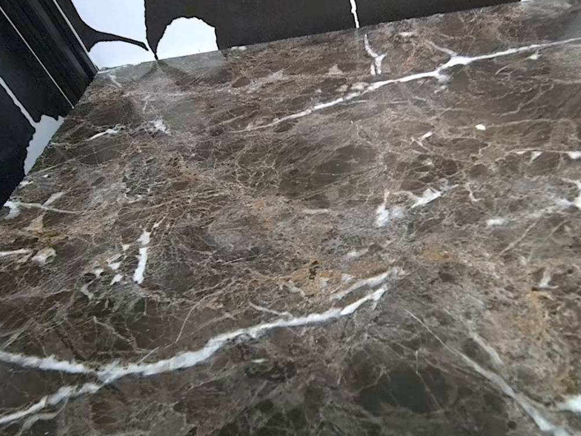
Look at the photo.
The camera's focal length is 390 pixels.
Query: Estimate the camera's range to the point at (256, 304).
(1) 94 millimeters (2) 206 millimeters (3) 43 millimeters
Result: (2)
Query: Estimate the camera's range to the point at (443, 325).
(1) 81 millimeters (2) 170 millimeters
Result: (2)
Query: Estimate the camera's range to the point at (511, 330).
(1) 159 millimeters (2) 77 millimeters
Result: (1)
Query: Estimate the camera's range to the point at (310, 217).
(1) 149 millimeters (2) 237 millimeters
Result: (2)
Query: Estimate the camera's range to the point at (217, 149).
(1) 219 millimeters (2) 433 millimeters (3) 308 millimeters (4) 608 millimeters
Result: (3)
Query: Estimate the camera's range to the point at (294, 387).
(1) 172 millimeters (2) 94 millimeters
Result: (1)
